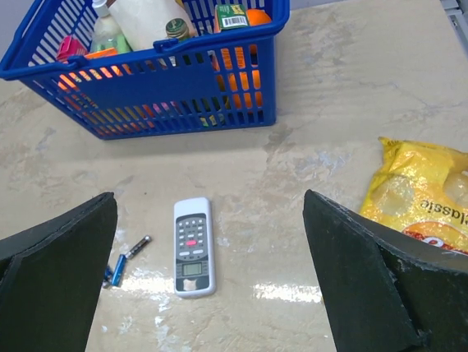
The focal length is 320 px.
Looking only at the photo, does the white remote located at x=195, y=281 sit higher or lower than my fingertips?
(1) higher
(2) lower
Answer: 2
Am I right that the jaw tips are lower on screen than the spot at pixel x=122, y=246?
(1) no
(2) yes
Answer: 1
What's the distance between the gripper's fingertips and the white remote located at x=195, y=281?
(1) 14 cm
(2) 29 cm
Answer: 2
